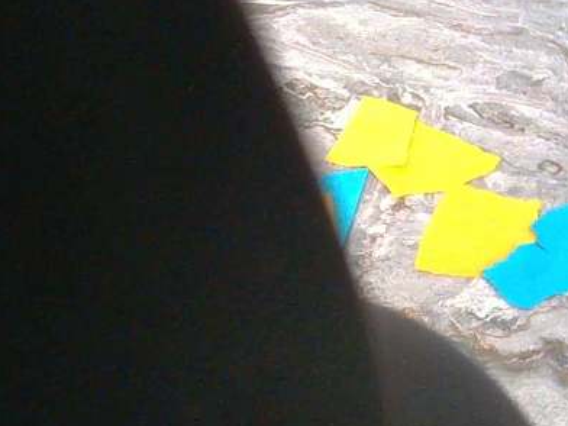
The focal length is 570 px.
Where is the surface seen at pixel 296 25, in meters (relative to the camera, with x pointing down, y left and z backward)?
(-0.151, -0.010, -0.453)

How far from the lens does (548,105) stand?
38.3 cm

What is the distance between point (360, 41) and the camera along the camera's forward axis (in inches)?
17.13

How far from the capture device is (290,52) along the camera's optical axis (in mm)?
434

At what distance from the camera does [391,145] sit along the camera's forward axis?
1.215ft

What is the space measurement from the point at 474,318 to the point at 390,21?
0.834 ft

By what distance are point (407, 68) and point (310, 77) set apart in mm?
71

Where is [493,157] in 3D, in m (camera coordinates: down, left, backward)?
(-0.036, -0.133, -0.361)

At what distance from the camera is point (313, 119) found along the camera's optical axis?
15.42 inches

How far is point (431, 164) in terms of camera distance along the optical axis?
36.1 cm

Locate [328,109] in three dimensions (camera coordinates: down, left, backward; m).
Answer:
(-0.073, -0.031, -0.396)

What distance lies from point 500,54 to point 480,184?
12.6cm

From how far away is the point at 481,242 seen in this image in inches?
12.81

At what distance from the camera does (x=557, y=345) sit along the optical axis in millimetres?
289

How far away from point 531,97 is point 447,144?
2.94 inches

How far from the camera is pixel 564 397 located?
0.274 m

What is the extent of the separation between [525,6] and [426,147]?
173mm

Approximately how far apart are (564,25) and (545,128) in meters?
0.113
